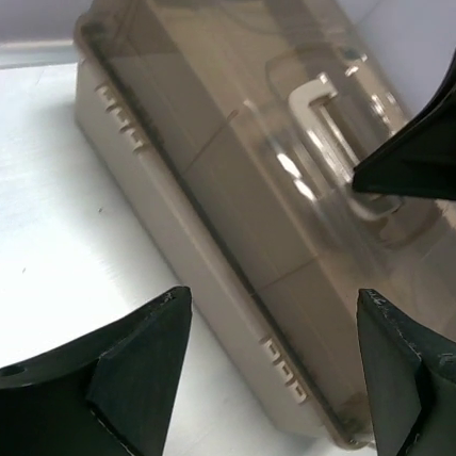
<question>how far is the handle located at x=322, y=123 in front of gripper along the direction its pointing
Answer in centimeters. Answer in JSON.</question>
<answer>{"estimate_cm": 17.9}</answer>
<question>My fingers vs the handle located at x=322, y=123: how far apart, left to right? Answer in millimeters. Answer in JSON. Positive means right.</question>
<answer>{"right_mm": 29}</answer>
